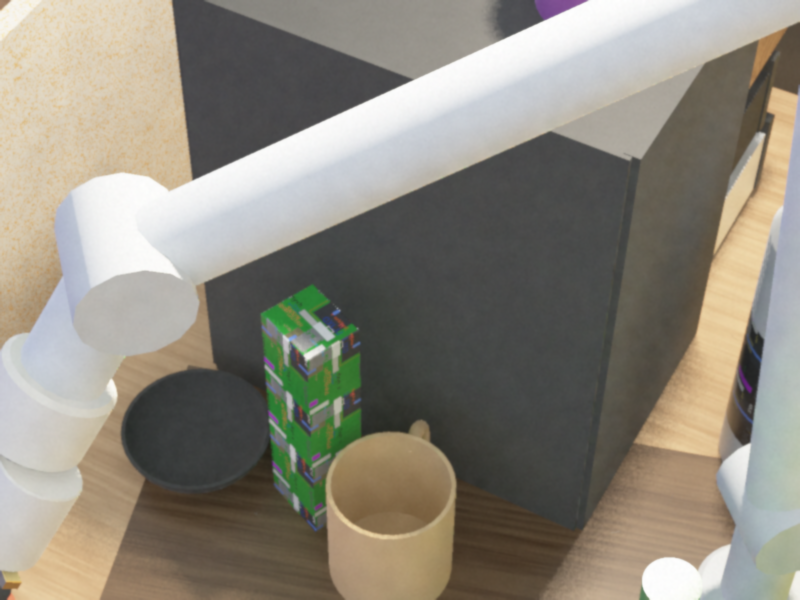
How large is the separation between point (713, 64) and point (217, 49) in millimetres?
307

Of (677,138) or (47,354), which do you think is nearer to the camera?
(47,354)

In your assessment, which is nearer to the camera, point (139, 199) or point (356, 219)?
point (139, 199)

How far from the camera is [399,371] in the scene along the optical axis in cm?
123.5

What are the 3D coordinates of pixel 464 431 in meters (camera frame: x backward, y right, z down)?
(-1.245, 0.046, 0.094)

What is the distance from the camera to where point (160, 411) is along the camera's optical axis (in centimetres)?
131.5

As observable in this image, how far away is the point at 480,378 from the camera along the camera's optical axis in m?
1.19

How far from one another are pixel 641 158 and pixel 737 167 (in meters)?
0.45

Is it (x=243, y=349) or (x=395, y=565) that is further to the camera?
(x=243, y=349)

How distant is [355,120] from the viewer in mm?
803

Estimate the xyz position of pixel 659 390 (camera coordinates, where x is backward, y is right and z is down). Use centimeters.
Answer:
(-133.0, 19.8, 6.9)

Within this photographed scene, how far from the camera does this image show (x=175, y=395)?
1320 mm

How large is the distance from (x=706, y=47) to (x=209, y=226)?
24.2 centimetres

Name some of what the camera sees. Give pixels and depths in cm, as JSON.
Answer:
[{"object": "box", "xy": [310, 396], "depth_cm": 113.9}, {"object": "mug", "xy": [391, 503], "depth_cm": 125.8}]

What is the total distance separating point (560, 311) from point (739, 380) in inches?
7.97

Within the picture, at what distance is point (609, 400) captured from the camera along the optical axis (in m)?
1.17

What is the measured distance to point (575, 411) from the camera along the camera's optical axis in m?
1.16

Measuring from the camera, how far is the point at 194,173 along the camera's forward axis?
3.926 feet
